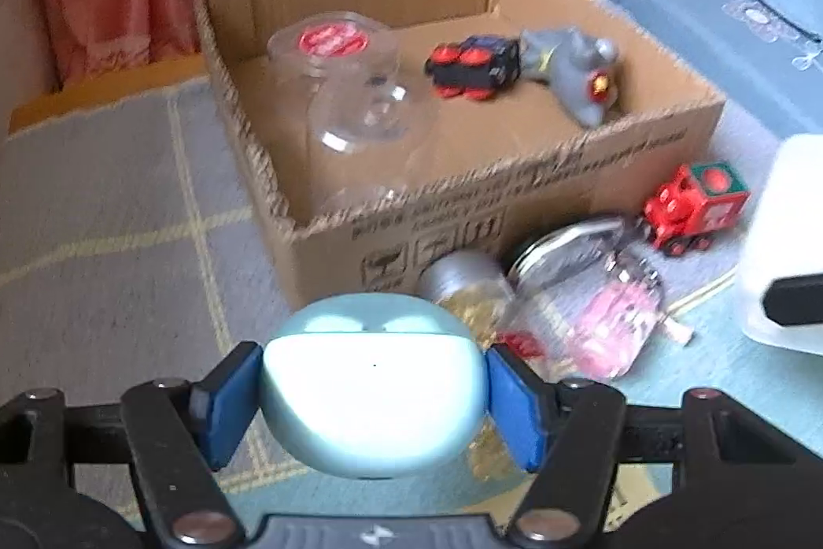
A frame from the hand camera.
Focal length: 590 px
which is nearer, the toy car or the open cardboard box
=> The open cardboard box
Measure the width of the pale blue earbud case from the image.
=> 2.1 inches
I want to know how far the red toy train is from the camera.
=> 10.8 inches
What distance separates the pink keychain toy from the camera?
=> 9.6 inches
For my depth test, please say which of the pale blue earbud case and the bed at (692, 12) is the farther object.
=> The bed
